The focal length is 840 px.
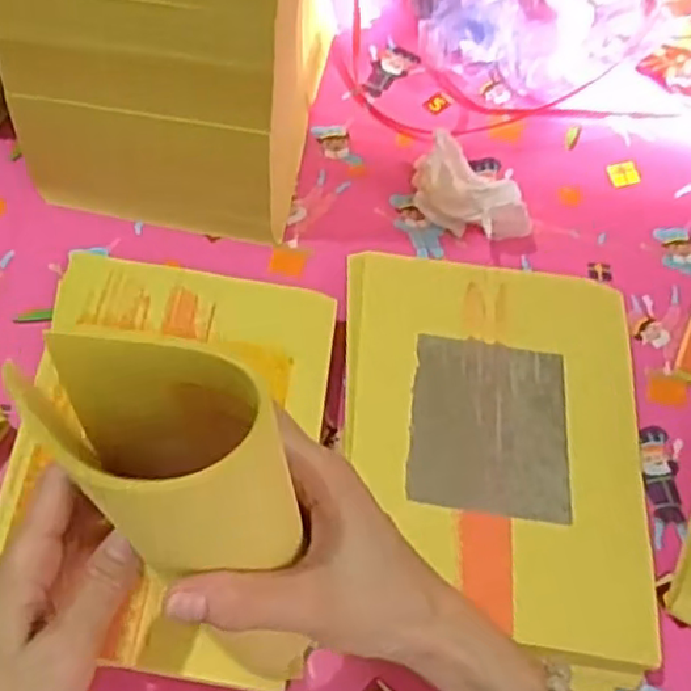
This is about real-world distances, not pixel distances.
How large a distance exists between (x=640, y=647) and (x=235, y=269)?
319 millimetres

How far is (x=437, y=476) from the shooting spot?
1.508 feet

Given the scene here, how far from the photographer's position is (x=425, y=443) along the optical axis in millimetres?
468

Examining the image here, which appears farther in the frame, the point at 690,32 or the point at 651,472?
the point at 690,32

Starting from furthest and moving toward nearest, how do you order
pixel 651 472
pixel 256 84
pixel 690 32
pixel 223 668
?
pixel 690 32
pixel 651 472
pixel 256 84
pixel 223 668

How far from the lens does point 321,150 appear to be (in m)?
0.61

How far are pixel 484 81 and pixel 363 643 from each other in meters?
0.48

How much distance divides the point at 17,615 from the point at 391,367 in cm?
25.2

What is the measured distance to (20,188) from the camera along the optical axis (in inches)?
21.65

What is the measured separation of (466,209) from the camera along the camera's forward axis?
0.57 m

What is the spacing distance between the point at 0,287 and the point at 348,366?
0.733ft

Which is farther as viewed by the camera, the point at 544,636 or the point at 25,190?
the point at 25,190

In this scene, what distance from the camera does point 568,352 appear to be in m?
0.51

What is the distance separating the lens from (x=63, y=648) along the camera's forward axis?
0.31 meters

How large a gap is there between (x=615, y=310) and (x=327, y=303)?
0.18 m

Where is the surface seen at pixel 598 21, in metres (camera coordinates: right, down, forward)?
(0.183, -0.237, 0.662)

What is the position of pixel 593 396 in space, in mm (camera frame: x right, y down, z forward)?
(139, 31, 497)

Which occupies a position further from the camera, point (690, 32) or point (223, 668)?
point (690, 32)

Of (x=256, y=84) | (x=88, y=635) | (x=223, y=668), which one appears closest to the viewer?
(x=88, y=635)

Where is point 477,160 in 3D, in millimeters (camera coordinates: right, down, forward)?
(91, -130, 624)

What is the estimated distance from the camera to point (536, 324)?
1.697 ft

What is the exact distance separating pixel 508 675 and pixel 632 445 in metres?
0.20

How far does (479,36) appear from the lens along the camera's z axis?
2.182 feet
